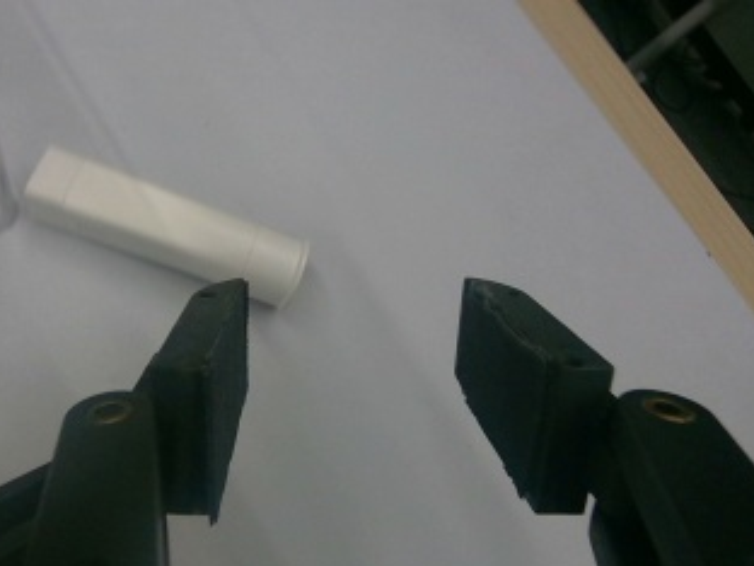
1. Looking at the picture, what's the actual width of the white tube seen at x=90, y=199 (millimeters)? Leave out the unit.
22
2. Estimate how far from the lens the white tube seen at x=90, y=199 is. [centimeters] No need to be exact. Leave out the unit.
16
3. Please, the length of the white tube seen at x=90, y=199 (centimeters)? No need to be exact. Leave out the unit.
9
